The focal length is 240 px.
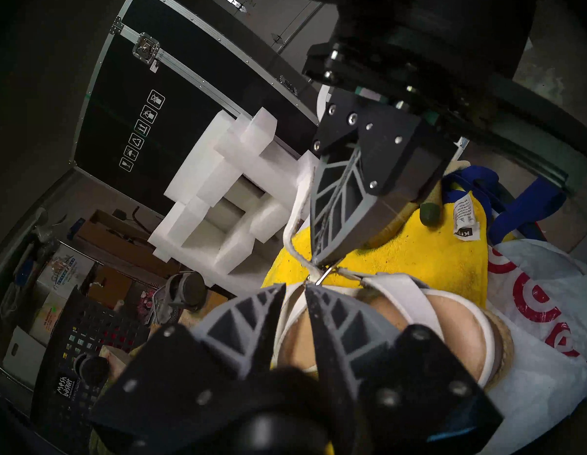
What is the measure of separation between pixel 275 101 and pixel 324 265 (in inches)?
40.16

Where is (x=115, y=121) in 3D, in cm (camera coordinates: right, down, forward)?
(-86.0, -51.0, 101.3)

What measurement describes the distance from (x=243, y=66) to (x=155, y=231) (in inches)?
31.62

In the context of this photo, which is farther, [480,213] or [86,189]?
[86,189]

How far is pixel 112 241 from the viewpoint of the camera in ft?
7.768

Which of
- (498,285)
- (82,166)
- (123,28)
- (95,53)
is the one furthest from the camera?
(95,53)

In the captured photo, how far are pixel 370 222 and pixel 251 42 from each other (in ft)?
4.460

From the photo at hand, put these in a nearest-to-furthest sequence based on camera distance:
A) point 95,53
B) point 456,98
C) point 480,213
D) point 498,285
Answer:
point 456,98 < point 498,285 < point 480,213 < point 95,53

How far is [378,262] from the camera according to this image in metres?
0.246

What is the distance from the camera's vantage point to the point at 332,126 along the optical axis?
0.351ft

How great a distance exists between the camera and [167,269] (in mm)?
2505

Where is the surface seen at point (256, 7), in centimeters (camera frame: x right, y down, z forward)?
(-39.9, -233.8, 215.3)

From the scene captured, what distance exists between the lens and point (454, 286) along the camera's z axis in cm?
18.0

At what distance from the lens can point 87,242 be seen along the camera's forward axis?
7.107ft

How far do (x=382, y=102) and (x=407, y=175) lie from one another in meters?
0.030

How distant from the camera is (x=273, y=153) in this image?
903 mm

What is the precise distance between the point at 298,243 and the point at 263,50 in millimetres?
1277

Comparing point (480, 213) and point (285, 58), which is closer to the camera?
point (480, 213)

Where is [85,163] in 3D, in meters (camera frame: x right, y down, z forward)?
(-1.172, -0.355, 1.157)

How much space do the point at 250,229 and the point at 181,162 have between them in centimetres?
52.8

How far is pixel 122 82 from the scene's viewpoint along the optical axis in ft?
2.933

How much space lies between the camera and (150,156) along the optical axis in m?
1.150

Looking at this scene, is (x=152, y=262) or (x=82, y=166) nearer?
(x=82, y=166)
